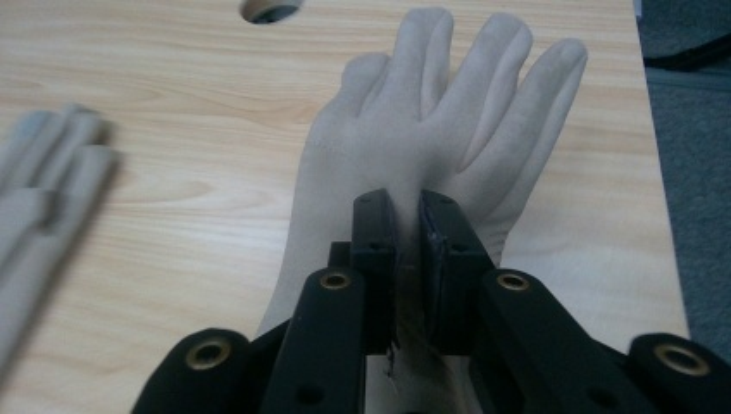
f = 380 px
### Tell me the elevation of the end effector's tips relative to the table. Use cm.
6.1 centimeters

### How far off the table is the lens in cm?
16.3 centimeters

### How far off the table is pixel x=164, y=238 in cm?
0.0 centimeters

